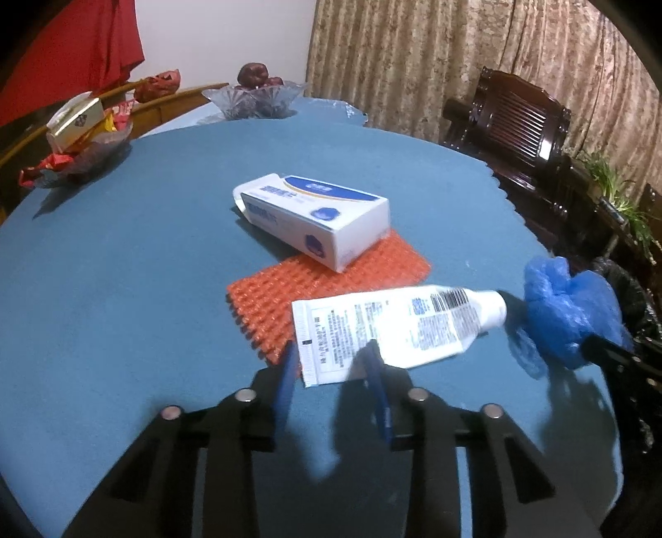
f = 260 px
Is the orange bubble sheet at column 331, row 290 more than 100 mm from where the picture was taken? Yes.
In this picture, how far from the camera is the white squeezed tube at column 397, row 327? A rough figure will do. Approximately 133 mm.
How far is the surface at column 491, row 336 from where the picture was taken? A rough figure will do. Approximately 151 mm.
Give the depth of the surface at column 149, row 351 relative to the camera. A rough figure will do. Approximately 119 mm.
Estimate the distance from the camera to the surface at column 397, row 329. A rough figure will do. Approximately 133 mm.
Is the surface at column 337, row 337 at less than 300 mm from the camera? Yes.
